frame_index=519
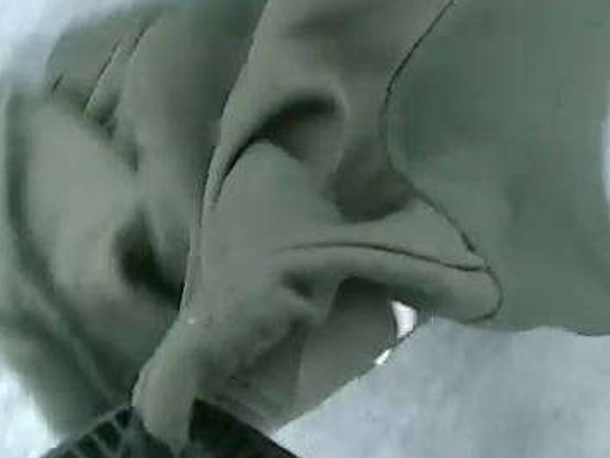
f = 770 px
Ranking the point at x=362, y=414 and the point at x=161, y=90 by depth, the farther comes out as the point at x=362, y=414.
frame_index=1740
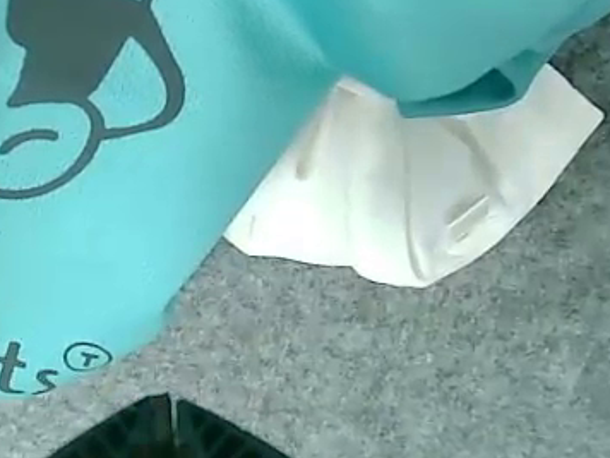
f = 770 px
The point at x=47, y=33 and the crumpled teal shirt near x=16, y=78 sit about 0.01 m from each other.
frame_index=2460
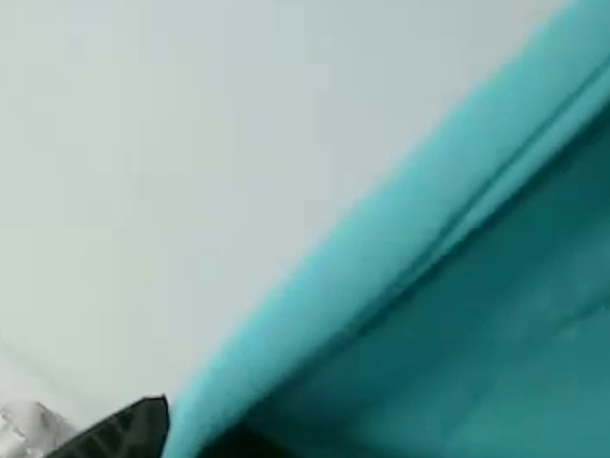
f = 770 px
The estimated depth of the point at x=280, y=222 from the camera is 0.55 m.
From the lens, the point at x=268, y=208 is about 0.55 m away.
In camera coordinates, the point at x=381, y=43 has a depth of 0.50 m.
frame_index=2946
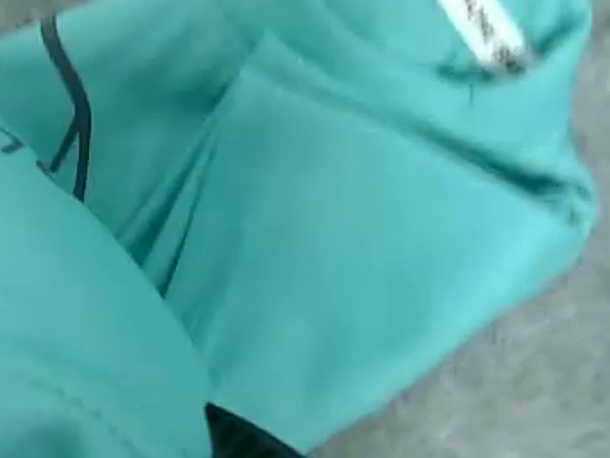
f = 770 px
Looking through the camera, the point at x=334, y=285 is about 0.20 m away.
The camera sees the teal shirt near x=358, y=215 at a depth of 0.19 m.
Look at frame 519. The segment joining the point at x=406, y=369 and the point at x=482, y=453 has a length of 0.04 m.
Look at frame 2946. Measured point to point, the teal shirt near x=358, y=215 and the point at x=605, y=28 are 0.08 m apart.
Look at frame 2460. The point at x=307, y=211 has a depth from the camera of 0.55 m.
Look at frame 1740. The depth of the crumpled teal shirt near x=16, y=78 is 0.13 m.
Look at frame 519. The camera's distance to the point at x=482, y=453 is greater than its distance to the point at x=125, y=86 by 0.04 m.
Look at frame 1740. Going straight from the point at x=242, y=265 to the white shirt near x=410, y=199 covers 0.06 m.
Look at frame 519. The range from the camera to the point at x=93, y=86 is 0.22 m.
